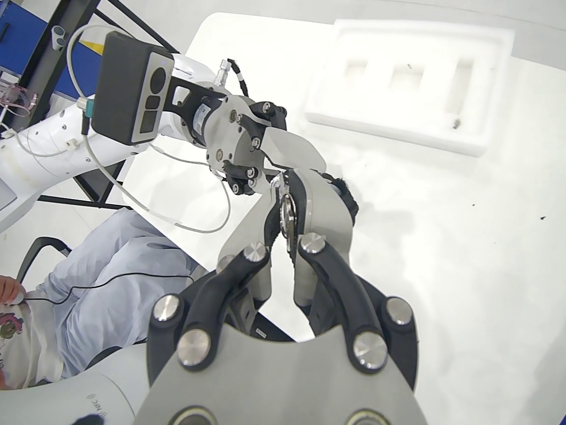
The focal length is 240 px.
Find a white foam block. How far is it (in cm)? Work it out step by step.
Position in the image: (428, 83)
Endpoints: (326, 58), (500, 94)
Size in the image = √((500 − 326)² + (94 − 58)²) = 178 px
Actual size ≈ 29.8 cm
Depth = focal length × actual size / size in the image = 240 × 29.8 / 178 = 40.2 cm
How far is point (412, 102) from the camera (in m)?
0.38
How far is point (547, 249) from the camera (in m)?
0.30
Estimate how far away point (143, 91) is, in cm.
14.8
